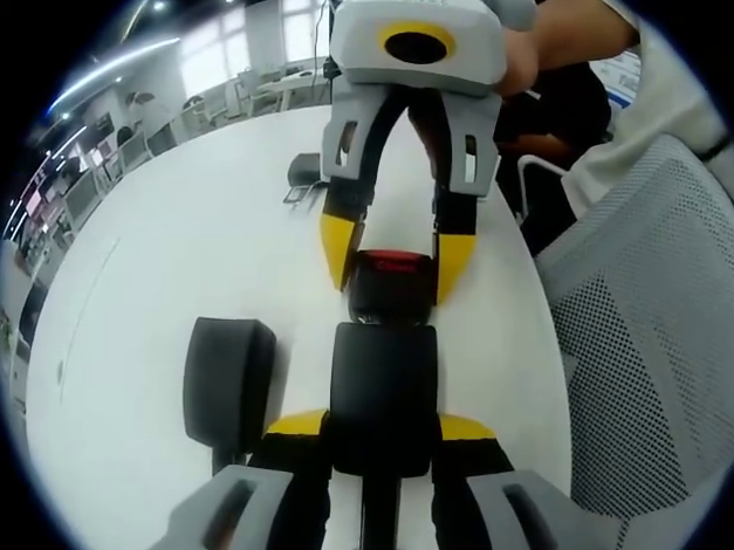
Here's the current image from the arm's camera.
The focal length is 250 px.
3D dist pixel (x=340, y=313) to pixel (x=461, y=248): 0.086 m
closer to viewer pixel (x=204, y=260) vs pixel (x=196, y=135): pixel (x=204, y=260)
pixel (x=196, y=135) ↔ pixel (x=378, y=152) distance: 3.270 m
additional distance pixel (x=260, y=317) beyond pixel (x=461, y=248): 0.029 m
